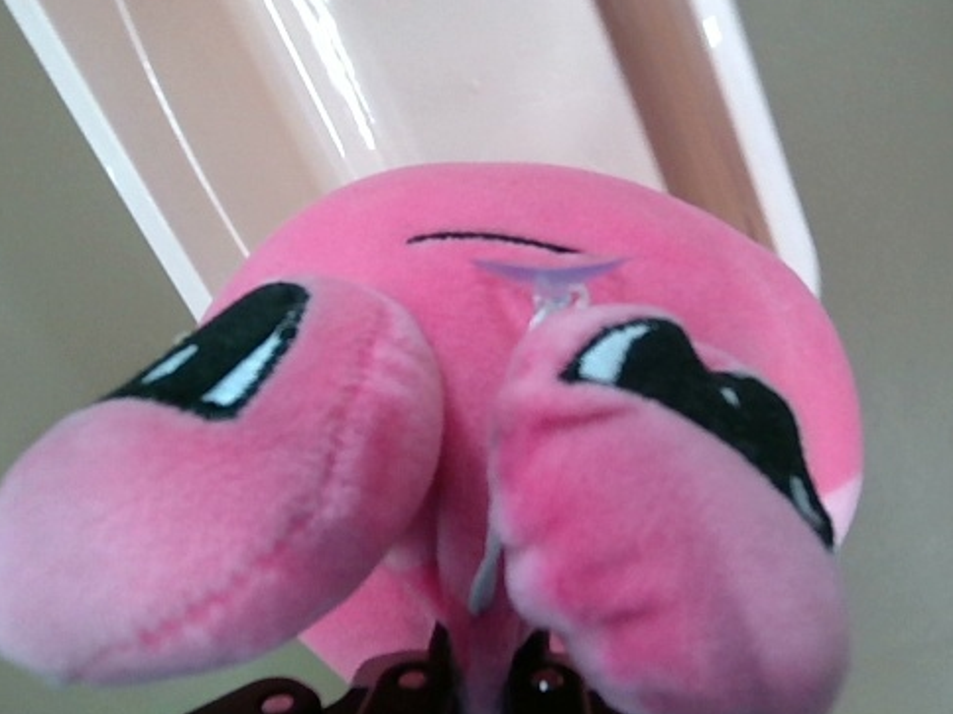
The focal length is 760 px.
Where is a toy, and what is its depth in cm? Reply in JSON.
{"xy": [499, 404], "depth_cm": 10.0}
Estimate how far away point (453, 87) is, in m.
0.401
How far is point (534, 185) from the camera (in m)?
0.148
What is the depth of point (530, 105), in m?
0.399
